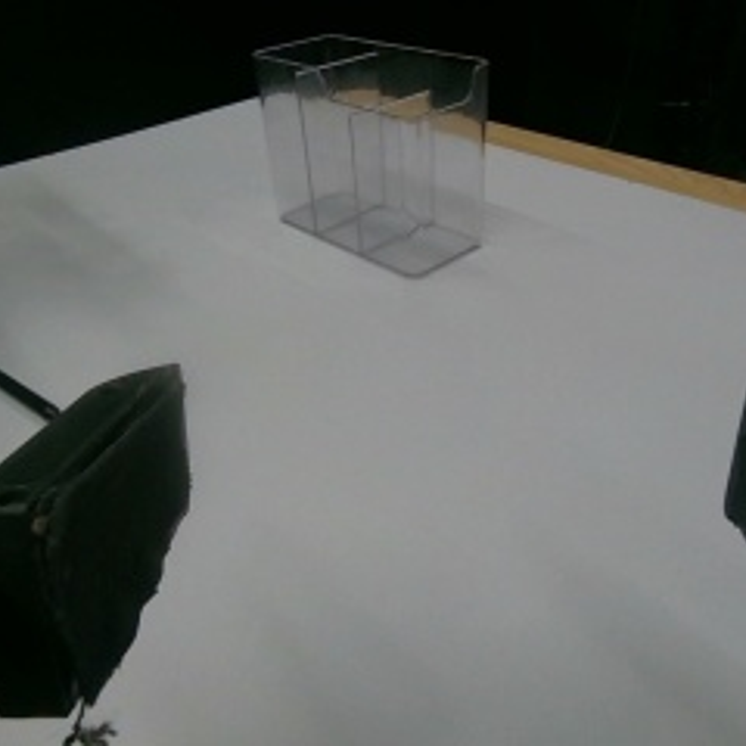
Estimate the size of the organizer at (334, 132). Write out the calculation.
True size: about 12.1 cm
Edges: (363, 257), (373, 43)
Size in the image = sqrt((373 - 363)^2 + (257 - 43)^2) = 214 px
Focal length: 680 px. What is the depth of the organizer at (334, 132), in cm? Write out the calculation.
Distance = focal length * true size / size in the image = 680 * 12.1 / 214 = 38.4 cm
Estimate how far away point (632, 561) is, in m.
0.21
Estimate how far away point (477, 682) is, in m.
0.19
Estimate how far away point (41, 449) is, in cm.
7.2
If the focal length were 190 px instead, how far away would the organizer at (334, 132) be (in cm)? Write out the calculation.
Distance = focal length * true size / size in the image = 190 * 12.1 / 214 = 10.7 cm
